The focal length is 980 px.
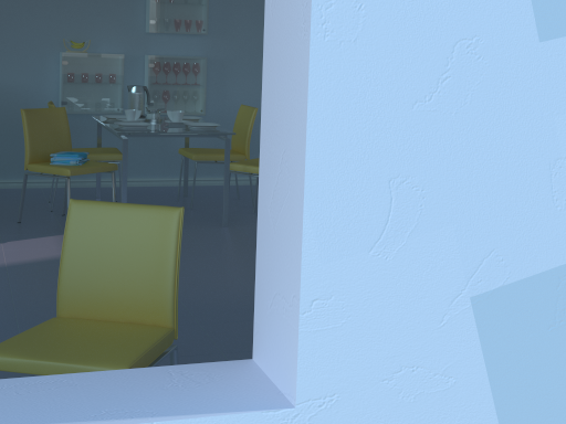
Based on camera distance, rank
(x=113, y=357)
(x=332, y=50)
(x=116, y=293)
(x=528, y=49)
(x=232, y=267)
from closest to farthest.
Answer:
(x=332, y=50)
(x=528, y=49)
(x=113, y=357)
(x=116, y=293)
(x=232, y=267)

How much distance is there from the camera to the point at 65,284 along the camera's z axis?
9.35 ft

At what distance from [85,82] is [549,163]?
6.24 meters

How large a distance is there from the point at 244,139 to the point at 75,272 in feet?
13.4

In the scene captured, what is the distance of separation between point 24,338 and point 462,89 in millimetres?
1692

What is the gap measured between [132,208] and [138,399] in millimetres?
1575

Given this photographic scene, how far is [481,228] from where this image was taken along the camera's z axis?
1331 millimetres

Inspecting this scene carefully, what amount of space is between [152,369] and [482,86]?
610 mm

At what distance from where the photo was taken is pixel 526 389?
1.40 meters

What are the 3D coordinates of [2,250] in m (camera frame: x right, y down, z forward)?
(-1.50, 0.20, 5.36)

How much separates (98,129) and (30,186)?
0.82 metres

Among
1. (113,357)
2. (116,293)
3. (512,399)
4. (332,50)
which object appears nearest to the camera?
(332,50)

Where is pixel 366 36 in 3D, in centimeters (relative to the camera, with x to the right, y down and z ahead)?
(11, -22, 123)

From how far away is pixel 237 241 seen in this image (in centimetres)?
577

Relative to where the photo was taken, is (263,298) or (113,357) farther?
(113,357)

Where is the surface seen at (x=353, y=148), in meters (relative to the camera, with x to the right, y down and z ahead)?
(0.09, -0.08, 1.25)

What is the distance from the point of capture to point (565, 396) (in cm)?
142

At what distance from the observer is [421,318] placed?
1.33 m

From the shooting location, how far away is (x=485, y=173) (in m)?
1.32

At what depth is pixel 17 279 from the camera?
4.74 m

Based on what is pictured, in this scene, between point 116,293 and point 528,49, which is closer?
point 528,49

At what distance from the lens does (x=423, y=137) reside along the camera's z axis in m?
1.28

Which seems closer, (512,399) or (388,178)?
(388,178)
